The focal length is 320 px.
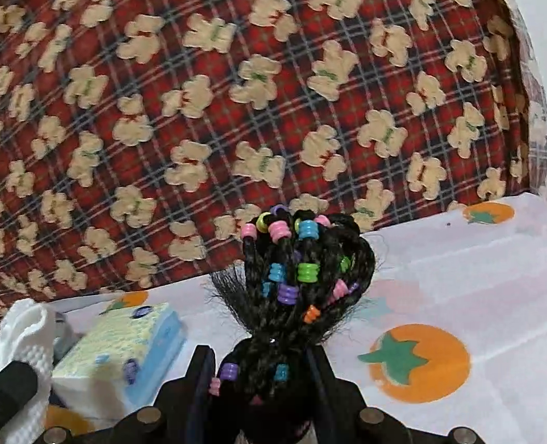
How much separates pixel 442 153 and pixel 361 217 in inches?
6.64

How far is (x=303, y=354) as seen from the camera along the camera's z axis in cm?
10.9

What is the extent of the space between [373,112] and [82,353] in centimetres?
45.9

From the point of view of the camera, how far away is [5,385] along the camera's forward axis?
0.280 feet

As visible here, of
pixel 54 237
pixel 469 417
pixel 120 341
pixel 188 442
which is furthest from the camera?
pixel 54 237

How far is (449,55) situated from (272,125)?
1.003ft

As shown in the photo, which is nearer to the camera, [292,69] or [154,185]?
[292,69]

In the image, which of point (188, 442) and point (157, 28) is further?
point (157, 28)

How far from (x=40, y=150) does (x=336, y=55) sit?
1.554 ft

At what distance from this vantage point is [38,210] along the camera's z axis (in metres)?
0.446

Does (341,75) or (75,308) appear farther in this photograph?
(75,308)

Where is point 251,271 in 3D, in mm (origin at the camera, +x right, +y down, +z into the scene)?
(-8, 18, 117)

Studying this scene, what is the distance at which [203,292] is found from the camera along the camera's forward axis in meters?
0.440

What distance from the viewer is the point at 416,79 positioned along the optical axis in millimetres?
407

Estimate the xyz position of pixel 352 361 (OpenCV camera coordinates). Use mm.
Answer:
(63, 106, 225)

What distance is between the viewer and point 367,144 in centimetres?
43.7

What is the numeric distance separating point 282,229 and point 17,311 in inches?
5.26

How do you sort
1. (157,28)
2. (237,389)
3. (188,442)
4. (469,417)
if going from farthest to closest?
(157,28)
(469,417)
(237,389)
(188,442)

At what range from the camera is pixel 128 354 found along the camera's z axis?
0.229m

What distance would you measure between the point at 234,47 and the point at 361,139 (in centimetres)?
21.5

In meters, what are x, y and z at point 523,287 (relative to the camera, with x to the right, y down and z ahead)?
(0.243, 0.051, 0.234)

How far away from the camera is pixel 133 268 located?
0.493m

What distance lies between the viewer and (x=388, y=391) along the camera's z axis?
0.184 metres
